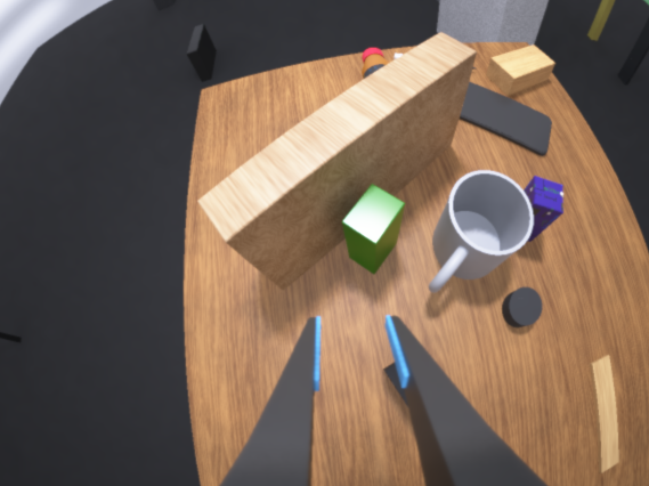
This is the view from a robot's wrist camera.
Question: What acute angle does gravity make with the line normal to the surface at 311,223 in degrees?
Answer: 90

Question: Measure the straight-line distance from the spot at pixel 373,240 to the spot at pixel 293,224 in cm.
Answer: 6

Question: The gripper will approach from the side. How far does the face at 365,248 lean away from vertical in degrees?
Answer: 0

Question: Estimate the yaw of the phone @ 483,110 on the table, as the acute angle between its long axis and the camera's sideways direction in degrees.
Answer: 31

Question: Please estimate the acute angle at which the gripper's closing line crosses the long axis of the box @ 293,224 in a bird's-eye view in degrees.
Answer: 40

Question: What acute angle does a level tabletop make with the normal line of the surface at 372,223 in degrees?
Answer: 90

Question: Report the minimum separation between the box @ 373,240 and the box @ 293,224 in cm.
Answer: 1

